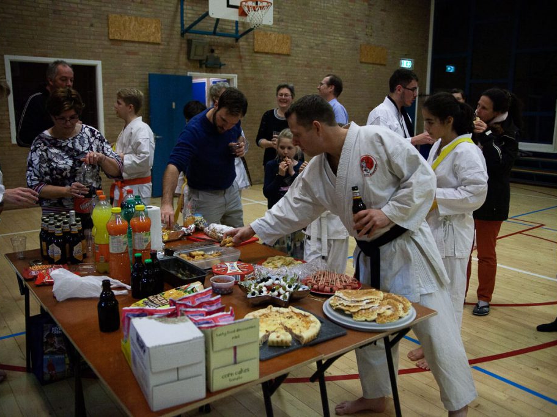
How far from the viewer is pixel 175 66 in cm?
919

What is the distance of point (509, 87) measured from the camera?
1173 centimetres

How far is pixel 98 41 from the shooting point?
820 cm

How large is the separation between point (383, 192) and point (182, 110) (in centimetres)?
775

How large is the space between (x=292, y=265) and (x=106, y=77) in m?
7.22

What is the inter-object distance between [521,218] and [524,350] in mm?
4973

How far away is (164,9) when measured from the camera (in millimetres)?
8833

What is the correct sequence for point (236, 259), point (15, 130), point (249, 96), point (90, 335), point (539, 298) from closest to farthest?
point (90, 335), point (236, 259), point (539, 298), point (15, 130), point (249, 96)

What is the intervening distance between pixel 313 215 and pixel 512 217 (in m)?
6.44

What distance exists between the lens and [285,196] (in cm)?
247

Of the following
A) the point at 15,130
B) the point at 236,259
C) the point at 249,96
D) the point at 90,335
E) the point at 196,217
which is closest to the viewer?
the point at 90,335

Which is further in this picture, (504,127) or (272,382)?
(504,127)

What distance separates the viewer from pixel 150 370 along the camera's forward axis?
1.22 meters

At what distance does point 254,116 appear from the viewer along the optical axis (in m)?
10.4

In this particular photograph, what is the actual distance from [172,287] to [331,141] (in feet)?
3.32

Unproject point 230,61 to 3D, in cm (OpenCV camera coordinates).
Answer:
(-102, -312, 987)

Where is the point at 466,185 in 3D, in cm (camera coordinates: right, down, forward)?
(114, -14, 279)

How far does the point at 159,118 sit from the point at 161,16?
191 centimetres

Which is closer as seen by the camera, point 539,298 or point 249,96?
point 539,298

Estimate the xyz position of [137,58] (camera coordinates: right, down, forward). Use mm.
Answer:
(-2620, -2792, 8654)

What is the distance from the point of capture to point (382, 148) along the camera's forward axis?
213 cm

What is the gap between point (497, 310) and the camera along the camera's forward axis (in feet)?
13.0

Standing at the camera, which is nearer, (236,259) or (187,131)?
(236,259)
